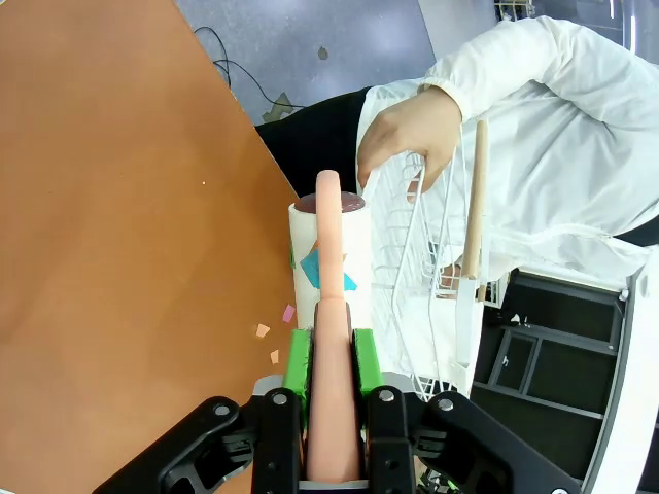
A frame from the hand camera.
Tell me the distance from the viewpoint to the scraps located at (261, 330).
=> Approx. 23.6 inches.
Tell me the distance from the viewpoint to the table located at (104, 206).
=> Approx. 13.7 inches.
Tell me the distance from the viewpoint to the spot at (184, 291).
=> Approx. 18.2 inches.
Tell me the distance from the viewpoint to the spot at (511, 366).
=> Approx. 175.9 inches.
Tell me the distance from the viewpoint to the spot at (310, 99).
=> Approx. 70.4 inches.
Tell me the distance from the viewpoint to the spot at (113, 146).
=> Approx. 13.5 inches.
